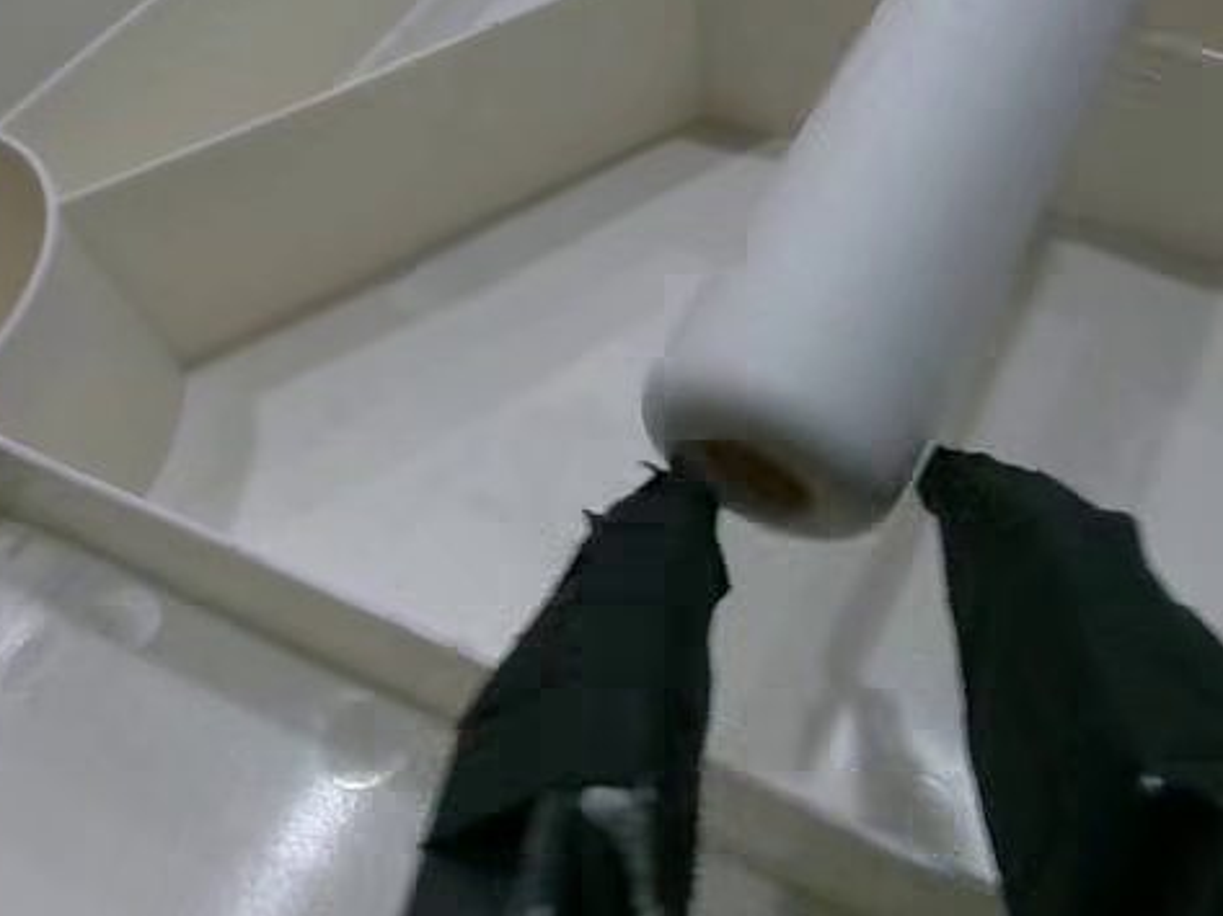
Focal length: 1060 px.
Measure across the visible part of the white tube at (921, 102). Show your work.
True span ~ 2.7 cm
Opposite edges: (848, 58), (1054, 182)
Span in pixels = sqrt((1054 - 848)**2 + (182 - 58)**2) = 240 px
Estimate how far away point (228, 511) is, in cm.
17.9
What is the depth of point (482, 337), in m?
0.20
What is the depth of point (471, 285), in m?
0.21
